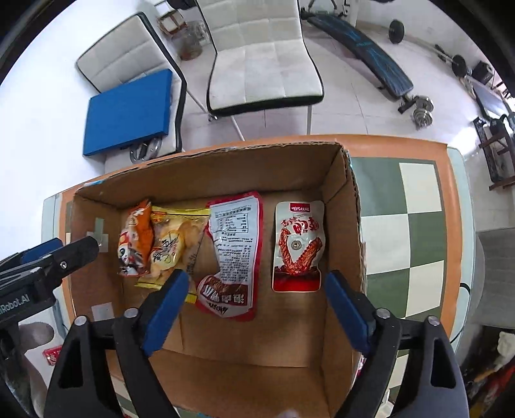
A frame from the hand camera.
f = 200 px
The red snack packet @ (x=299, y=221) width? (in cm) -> approximately 5.2 centimeters
